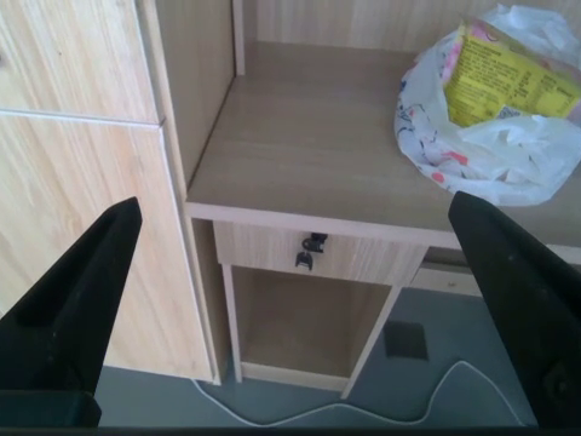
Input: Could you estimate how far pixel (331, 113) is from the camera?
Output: 61.1 centimeters
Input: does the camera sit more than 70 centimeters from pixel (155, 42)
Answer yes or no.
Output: no
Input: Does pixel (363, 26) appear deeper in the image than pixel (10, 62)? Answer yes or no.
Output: yes
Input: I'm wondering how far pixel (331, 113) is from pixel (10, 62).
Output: 41.4 centimeters
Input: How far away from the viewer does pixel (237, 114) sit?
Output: 59.5 centimeters
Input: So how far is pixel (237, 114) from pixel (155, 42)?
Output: 24.4 centimeters
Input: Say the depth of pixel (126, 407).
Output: 89.1 centimeters
